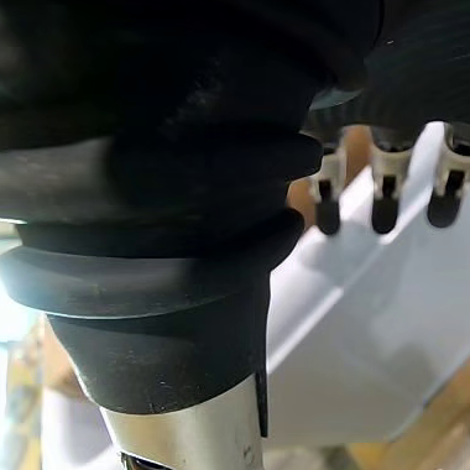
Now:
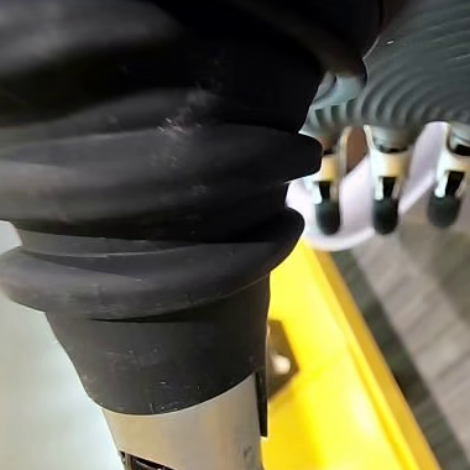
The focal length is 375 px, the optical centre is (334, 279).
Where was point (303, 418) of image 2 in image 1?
out of view
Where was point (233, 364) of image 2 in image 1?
on the gripper
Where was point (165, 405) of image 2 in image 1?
on the gripper
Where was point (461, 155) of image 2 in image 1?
on the gripper
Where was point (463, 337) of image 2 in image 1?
out of view
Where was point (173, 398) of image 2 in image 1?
on the gripper
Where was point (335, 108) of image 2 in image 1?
on the gripper
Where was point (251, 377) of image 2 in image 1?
on the gripper
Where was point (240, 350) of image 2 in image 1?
on the gripper
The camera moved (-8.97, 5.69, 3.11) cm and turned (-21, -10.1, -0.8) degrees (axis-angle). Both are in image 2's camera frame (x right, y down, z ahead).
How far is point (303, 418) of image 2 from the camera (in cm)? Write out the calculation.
Same point in image 1: out of view, so can't triangulate
Depth ~ 56.7 cm
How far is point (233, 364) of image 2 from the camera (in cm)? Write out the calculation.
Same point in image 1: it moves with the camera, so can't triangulate
Depth ~ 6.9 cm
